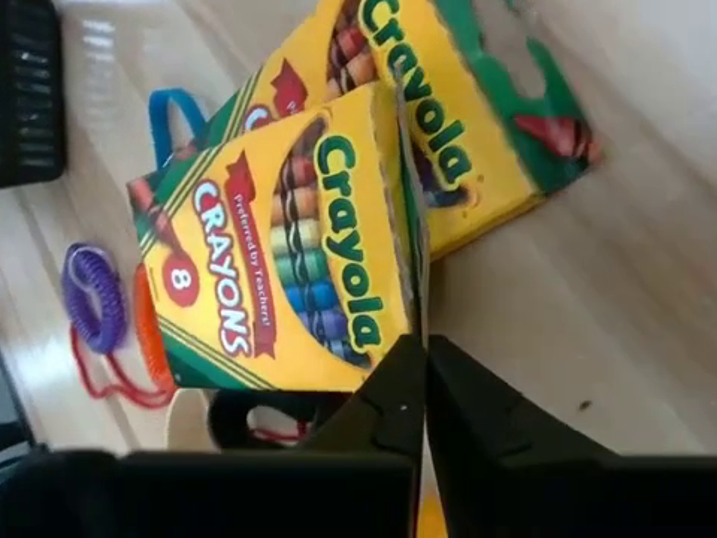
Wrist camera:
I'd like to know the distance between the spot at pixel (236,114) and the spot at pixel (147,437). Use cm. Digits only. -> 17.4
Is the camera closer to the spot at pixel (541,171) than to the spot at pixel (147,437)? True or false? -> True.
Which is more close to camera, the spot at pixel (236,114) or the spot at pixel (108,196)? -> spot at pixel (236,114)
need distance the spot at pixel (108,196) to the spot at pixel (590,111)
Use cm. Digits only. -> 21.3
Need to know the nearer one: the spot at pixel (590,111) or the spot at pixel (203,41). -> spot at pixel (590,111)
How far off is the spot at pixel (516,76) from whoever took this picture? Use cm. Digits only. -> 10.6
